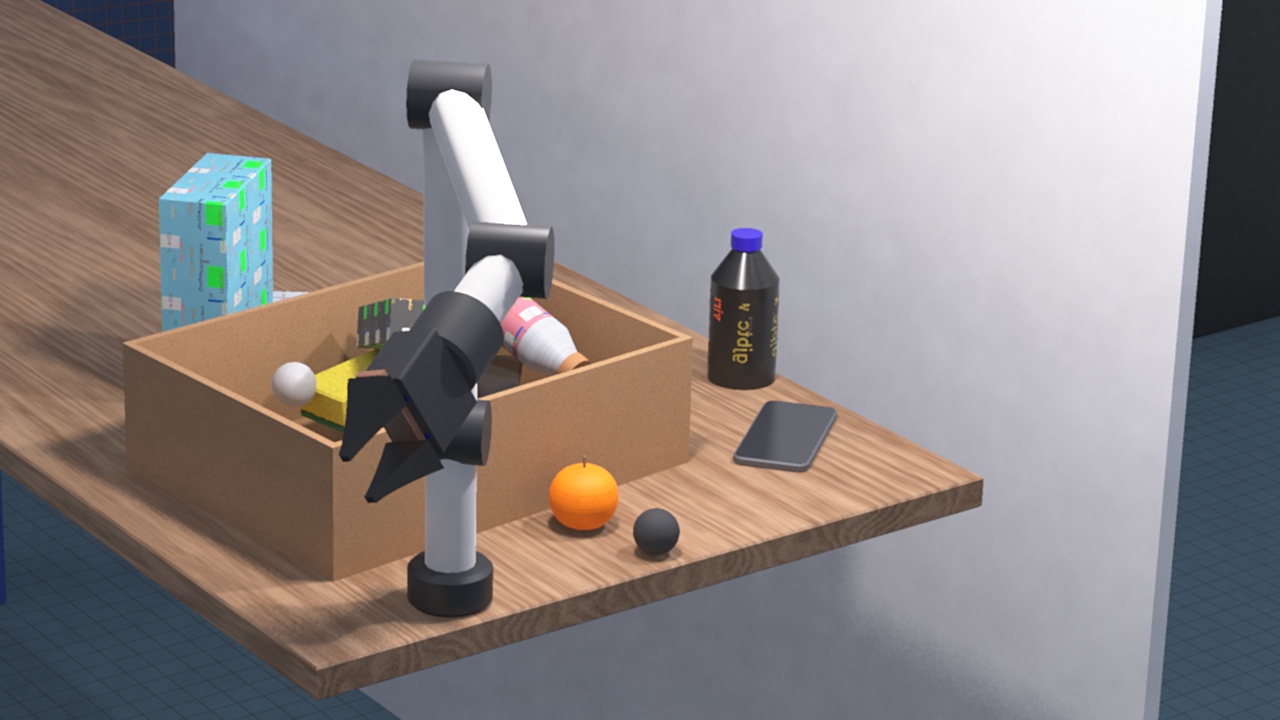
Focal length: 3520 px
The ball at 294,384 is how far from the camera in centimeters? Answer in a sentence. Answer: The ball at 294,384 is at a depth of 309 cm.
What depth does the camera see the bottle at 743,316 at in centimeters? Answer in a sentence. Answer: The bottle at 743,316 appears at a camera distance of 330 cm.
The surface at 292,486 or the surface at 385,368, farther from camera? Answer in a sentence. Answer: Comparing the surface at 292,486 with the surface at 385,368, the object at greater depth is the surface at 292,486.
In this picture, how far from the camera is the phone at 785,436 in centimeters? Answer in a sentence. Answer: The depth of the phone at 785,436 is 320 cm.
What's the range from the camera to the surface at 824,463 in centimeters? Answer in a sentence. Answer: The estimated depth of the surface at 824,463 from the camera is 317 cm.
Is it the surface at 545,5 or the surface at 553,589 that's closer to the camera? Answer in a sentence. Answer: Of the surface at 545,5 and the surface at 553,589, the one in front from the camera's view is the surface at 553,589.
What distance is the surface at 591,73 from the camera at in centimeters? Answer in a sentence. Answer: The scene depth at the surface at 591,73 is 391 cm.
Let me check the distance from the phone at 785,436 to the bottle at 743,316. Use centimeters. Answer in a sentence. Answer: The real-world distance between the phone at 785,436 and the bottle at 743,316 is approximately 15 cm.
